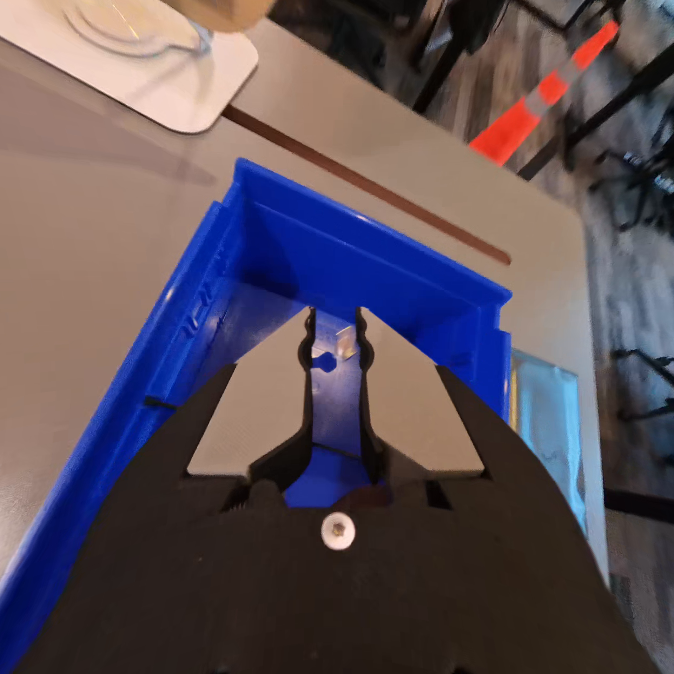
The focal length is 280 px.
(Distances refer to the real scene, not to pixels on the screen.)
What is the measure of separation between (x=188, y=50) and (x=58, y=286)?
0.914 ft

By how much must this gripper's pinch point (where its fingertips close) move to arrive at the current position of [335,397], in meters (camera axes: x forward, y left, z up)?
(0.101, 0.001, -0.068)

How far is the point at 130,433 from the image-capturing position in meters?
0.139

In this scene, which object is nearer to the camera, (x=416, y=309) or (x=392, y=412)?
(x=392, y=412)

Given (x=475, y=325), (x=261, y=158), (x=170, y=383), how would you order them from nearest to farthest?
(x=170, y=383) → (x=475, y=325) → (x=261, y=158)

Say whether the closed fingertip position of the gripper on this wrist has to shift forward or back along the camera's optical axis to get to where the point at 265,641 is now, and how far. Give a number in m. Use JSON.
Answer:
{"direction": "back", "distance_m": 0.114}

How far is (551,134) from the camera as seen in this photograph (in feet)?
6.876

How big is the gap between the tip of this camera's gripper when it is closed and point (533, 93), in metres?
1.684

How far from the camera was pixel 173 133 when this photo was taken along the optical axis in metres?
0.268

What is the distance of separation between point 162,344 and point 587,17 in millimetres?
5131

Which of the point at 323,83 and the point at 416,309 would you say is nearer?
the point at 416,309

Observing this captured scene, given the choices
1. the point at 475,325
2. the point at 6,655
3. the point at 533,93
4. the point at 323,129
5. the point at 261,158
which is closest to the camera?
the point at 6,655

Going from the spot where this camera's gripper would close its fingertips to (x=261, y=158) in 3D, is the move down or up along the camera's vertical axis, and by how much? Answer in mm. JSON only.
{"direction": "up", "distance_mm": 171}

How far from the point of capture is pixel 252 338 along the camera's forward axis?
243mm

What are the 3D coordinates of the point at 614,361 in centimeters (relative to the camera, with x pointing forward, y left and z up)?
(162.6, -159.7, -13.8)

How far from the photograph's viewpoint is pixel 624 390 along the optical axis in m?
1.581

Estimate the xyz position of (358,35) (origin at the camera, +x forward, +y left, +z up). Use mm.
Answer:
(1508, -115, 1605)

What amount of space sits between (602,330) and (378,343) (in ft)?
7.223

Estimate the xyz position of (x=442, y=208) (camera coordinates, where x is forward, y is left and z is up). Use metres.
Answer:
(0.367, -0.136, 0.167)

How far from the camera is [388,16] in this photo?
46.36 inches

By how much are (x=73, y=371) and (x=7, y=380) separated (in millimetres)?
34

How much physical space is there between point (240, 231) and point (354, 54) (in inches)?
76.54

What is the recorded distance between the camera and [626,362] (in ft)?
5.433

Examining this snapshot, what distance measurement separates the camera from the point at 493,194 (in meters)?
0.411

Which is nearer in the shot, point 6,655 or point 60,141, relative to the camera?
point 6,655

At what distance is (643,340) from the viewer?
177.8 centimetres

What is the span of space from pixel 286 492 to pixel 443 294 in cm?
20.1
